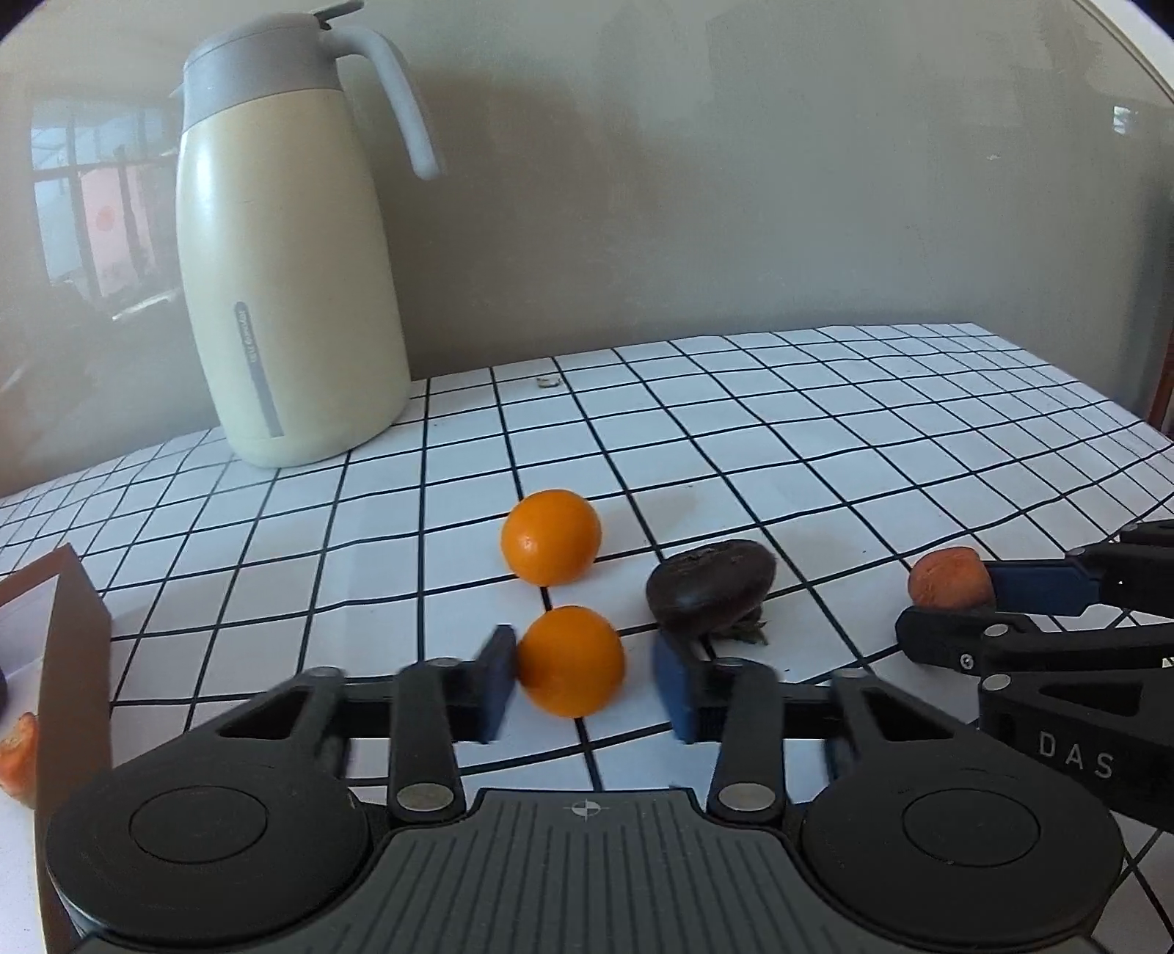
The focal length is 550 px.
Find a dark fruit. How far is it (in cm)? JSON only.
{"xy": [706, 591], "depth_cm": 16.4}
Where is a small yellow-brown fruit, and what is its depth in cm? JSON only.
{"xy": [952, 577], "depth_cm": 15.4}
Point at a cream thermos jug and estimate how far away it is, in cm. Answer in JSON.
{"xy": [279, 223], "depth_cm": 22.5}
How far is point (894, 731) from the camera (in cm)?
7.6
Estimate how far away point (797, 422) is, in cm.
30.4
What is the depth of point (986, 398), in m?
0.326
